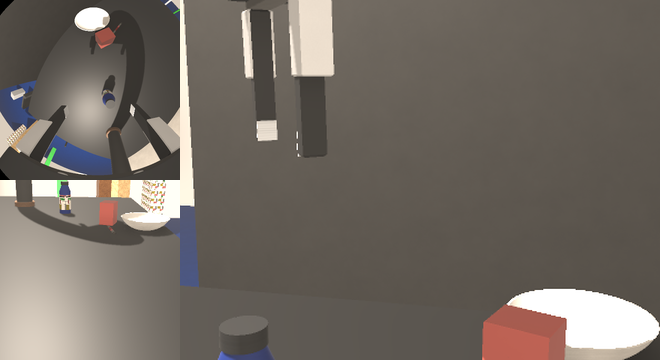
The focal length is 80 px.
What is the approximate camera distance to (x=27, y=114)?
1.676 metres

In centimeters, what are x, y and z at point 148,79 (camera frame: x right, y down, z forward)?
(28.7, -5.8, 30.9)

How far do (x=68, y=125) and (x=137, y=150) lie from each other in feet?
2.017

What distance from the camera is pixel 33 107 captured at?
0.418m

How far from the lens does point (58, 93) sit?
37.3cm

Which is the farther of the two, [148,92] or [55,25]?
[55,25]

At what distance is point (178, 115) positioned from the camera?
289 mm

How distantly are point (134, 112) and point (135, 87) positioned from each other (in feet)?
0.904

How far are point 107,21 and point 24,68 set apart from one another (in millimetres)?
738

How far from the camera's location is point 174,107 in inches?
12.42

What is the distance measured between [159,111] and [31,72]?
1151 millimetres

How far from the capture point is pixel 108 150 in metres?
0.444

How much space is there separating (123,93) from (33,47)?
0.755m

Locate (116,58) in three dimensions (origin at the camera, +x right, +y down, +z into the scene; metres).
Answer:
(0.111, -0.141, 0.308)

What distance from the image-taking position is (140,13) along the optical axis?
220 mm

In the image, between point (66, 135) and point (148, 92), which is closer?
point (148, 92)

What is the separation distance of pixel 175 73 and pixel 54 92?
74.3 cm

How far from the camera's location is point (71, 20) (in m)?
0.577

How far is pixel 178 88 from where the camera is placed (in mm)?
284

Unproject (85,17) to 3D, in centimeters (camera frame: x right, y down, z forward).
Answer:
(-3.6, -35.9, 26.5)

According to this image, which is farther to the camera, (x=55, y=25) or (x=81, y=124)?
(x=55, y=25)
